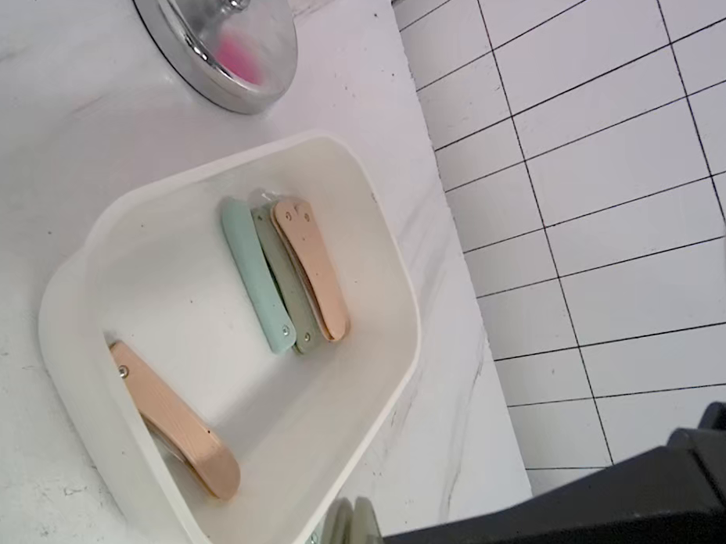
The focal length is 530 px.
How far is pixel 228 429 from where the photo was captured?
0.292 metres

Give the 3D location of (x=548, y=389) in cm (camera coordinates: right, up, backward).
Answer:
(22.8, -14.1, -71.0)

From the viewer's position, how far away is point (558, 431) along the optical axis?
27.95 inches

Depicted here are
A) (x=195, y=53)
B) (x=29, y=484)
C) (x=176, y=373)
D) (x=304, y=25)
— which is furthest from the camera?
(x=304, y=25)

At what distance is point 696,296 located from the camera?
632 millimetres

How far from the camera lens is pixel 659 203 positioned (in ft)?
2.097

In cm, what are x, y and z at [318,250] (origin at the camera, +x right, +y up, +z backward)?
(-3.4, 1.4, -38.1)

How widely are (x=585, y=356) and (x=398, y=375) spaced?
1.348ft

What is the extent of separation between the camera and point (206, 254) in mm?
310

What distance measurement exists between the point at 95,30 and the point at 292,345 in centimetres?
21.7

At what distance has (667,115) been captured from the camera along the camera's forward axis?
0.627 meters

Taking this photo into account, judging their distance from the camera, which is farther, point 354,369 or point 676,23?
point 676,23

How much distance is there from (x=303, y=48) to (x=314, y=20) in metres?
0.050

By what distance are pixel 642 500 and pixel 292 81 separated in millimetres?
394

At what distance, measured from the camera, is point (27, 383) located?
20.6 cm

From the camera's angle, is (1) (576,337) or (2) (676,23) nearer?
(2) (676,23)

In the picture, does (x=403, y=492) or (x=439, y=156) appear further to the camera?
(x=439, y=156)

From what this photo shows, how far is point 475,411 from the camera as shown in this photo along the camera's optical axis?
0.605 m

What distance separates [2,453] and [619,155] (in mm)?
656

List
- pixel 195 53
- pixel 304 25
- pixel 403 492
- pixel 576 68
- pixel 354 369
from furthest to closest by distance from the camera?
pixel 576 68
pixel 304 25
pixel 403 492
pixel 354 369
pixel 195 53

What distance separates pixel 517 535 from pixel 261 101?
320mm

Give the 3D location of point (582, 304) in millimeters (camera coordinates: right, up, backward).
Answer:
(257, -38, -684)

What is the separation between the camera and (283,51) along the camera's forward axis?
1.324 ft
